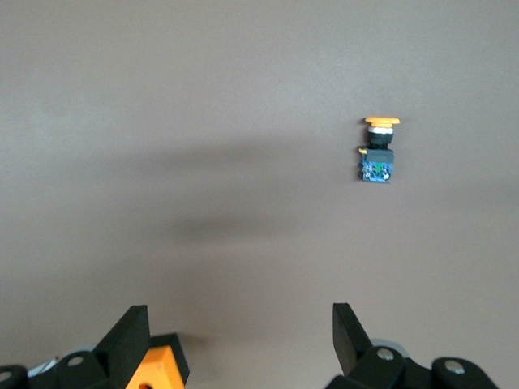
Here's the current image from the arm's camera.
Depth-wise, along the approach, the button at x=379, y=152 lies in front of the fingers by 21.9 cm.
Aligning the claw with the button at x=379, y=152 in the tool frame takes 15.3 cm to the right and 8.6 cm up.
